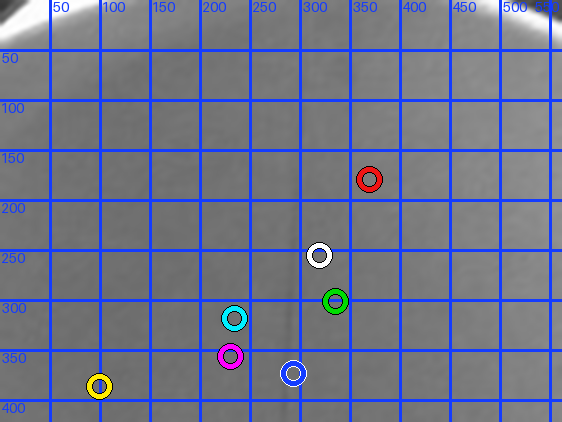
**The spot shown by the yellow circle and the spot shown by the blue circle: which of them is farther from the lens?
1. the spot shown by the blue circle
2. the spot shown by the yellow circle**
1

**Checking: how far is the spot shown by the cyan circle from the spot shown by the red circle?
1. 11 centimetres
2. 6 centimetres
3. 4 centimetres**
3

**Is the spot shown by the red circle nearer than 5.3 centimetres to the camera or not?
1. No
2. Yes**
1

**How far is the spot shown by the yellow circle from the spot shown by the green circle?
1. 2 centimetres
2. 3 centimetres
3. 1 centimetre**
2

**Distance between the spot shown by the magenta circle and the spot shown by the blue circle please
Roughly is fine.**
1 centimetre

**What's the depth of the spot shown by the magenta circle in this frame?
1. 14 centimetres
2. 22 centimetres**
1

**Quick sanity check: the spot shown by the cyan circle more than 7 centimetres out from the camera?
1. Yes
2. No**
1

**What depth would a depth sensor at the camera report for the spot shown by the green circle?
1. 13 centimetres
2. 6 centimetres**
1

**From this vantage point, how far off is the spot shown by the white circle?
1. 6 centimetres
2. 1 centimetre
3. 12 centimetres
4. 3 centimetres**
3

